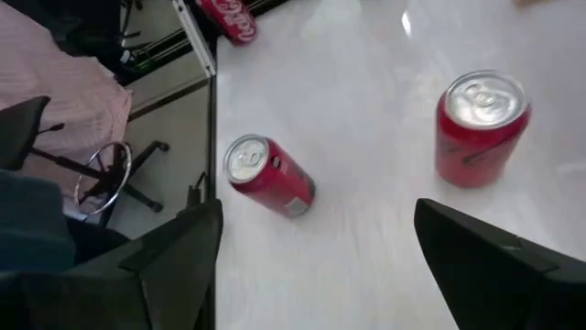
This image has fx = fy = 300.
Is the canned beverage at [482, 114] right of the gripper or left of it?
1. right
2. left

1.

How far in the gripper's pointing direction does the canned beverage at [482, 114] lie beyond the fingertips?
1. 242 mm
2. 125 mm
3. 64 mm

2.

